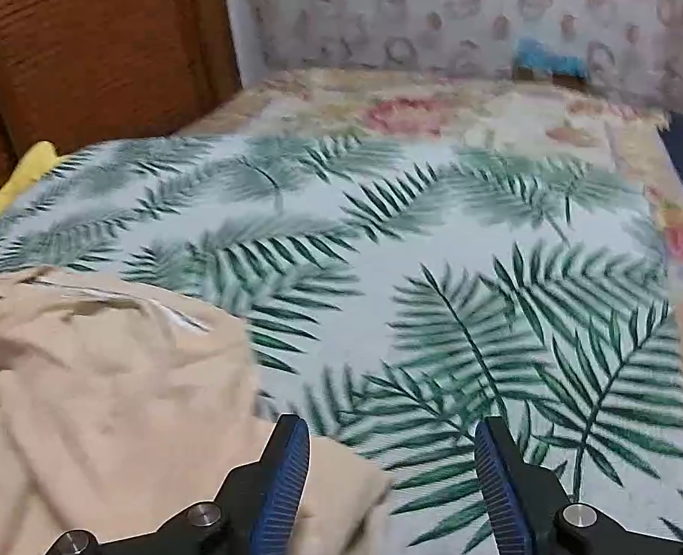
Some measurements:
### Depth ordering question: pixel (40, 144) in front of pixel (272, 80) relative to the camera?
Yes

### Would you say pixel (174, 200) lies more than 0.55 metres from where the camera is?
No

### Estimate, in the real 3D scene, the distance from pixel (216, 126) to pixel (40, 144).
About 0.565 metres apart.

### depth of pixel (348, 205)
Pixel (348, 205) sits about 0.353 metres away.

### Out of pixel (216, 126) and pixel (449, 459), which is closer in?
Pixel (449, 459), by the look of it.

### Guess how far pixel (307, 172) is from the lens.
Close to 0.405 metres.

